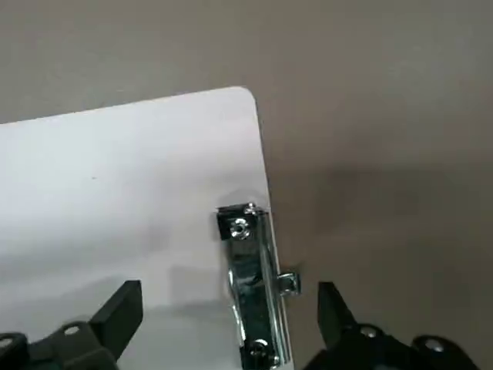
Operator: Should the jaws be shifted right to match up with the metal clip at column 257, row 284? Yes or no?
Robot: Yes.
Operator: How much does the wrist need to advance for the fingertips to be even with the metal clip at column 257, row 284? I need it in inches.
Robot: 0.3 inches in the pointing direction.
